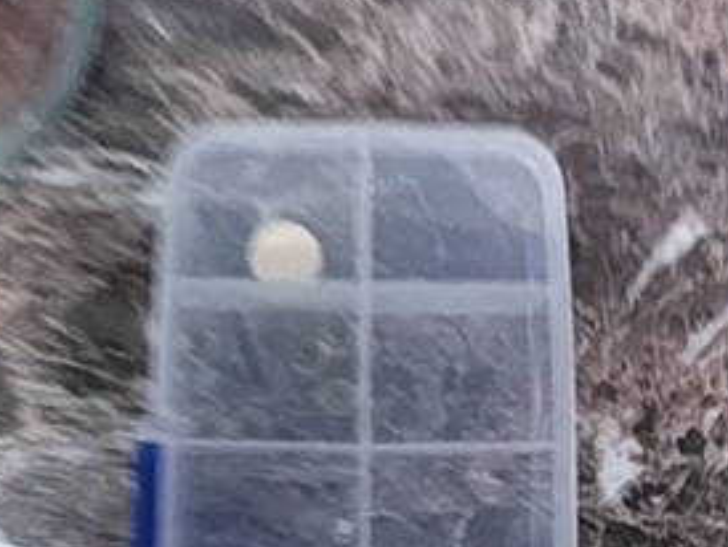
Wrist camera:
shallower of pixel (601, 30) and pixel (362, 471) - Pixel (362, 471)
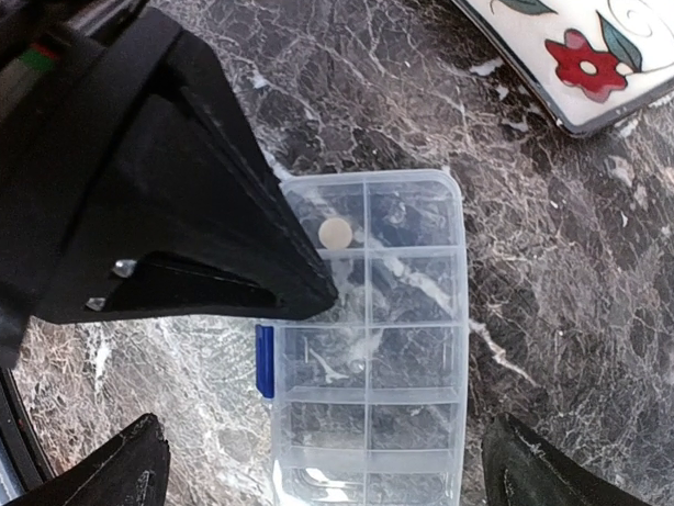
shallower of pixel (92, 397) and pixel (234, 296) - Pixel (234, 296)
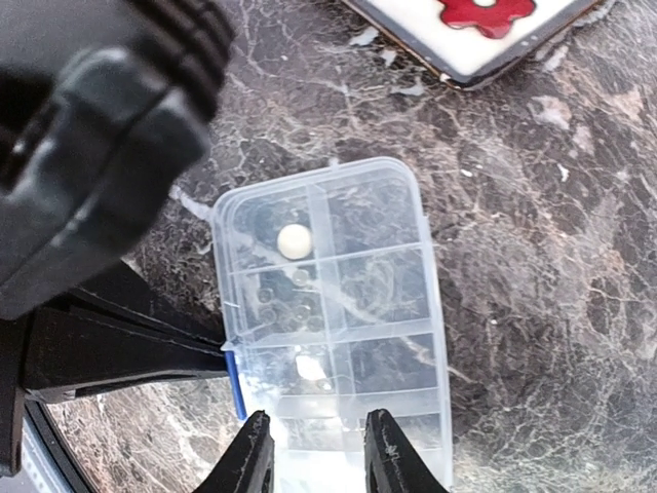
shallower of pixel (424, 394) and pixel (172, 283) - Pixel (424, 394)
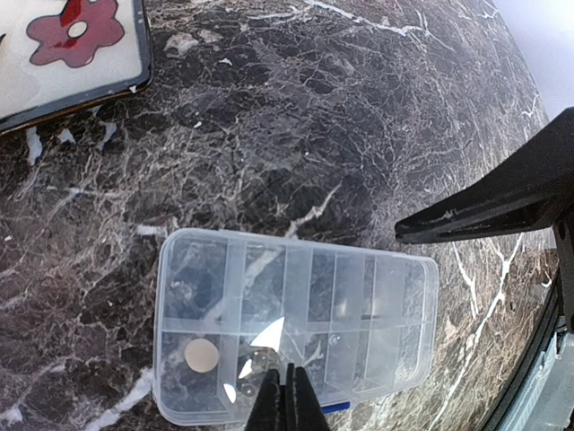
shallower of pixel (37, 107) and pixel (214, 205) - Pixel (37, 107)
